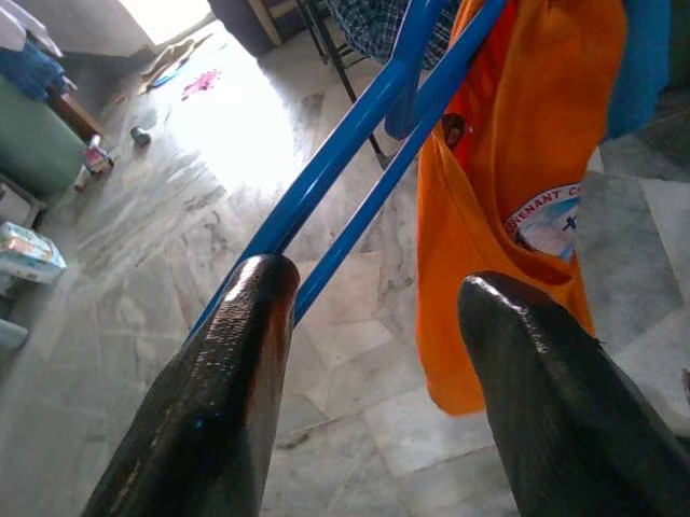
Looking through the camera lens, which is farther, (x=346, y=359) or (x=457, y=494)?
(x=346, y=359)

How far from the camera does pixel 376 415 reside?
88.7cm

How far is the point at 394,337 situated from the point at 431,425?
0.673 feet

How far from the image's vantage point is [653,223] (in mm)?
901

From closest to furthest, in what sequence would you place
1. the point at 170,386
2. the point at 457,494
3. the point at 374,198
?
the point at 170,386 < the point at 374,198 < the point at 457,494

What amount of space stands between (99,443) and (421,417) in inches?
32.62

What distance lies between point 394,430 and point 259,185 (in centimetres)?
95.4

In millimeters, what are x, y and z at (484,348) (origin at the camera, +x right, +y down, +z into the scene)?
(27, 19, 89)

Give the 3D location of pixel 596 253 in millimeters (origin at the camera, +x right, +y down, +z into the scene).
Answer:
(512, -1, 912)

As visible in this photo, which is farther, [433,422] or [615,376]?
[433,422]

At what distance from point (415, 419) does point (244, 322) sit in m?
0.86

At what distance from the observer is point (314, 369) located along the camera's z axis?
99.4 centimetres

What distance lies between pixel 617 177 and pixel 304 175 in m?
1.09

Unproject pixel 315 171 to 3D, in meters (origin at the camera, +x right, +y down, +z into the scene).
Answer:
(-0.009, -0.021, 0.111)

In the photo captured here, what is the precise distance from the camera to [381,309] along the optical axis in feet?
3.36

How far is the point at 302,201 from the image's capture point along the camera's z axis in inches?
4.31

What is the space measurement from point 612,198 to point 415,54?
39.90 inches

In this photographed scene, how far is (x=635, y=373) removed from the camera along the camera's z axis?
76.4 cm

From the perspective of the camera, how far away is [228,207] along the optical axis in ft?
4.91

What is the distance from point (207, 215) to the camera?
1.51 meters

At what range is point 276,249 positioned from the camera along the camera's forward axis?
11.4 centimetres

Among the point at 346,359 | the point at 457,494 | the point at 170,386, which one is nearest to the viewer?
the point at 170,386

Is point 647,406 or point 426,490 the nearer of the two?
point 647,406
